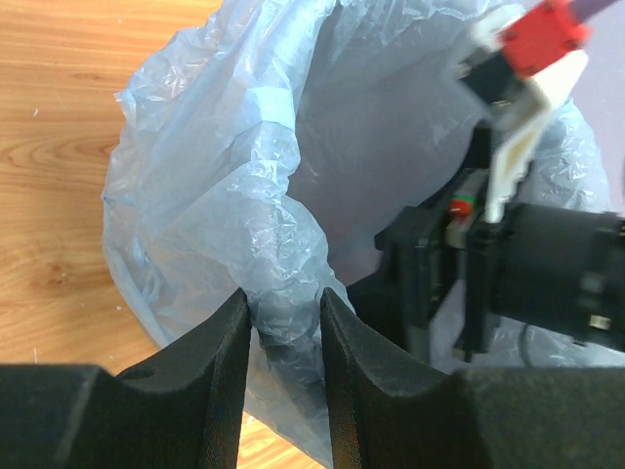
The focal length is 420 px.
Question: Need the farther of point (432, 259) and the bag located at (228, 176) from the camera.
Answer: That's point (432, 259).

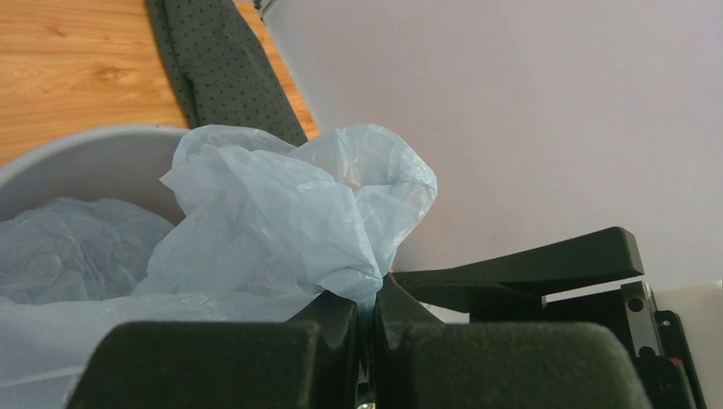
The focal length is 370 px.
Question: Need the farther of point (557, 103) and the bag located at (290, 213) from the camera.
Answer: That's point (557, 103).

